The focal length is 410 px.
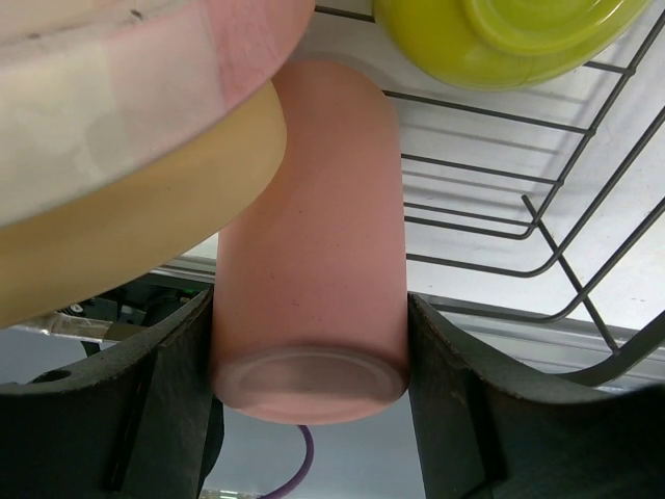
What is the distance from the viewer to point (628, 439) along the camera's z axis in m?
0.04

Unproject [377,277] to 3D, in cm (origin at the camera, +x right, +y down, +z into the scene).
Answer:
(1.3, 0.7, 11.4)

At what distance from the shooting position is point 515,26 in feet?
0.40

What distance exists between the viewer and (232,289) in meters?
0.11

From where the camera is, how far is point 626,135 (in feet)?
0.75

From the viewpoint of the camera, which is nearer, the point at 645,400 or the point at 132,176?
the point at 645,400

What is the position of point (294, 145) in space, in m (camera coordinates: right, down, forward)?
(-0.011, -0.033, 0.126)

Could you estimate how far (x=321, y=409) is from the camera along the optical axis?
129 mm

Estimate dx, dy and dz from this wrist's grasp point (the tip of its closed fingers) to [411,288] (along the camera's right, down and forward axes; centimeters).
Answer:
(7.0, 1.1, 17.3)

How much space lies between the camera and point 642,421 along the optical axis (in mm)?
38

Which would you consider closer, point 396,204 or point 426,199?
point 396,204

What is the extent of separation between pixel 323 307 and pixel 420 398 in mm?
41

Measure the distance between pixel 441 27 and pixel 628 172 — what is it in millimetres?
184

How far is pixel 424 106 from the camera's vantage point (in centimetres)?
22.1

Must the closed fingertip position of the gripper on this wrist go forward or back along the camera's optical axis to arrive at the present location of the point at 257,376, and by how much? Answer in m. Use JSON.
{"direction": "back", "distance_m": 0.038}

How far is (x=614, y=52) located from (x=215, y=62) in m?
0.22

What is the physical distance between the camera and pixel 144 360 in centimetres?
8.5

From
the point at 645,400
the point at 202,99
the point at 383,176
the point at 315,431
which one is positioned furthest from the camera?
the point at 315,431

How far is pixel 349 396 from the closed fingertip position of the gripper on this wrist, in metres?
0.04

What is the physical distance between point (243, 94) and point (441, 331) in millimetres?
73

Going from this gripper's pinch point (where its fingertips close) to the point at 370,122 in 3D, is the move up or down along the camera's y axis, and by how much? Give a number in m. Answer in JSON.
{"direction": "up", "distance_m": 0.062}

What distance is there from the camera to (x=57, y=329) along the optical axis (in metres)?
0.19

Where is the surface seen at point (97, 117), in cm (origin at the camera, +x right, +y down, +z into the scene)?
(-3.1, -1.8, 5.3)

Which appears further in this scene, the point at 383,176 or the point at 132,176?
the point at 383,176

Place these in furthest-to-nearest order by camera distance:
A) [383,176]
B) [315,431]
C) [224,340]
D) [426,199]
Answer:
[315,431], [426,199], [383,176], [224,340]

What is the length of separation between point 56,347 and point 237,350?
1.295ft
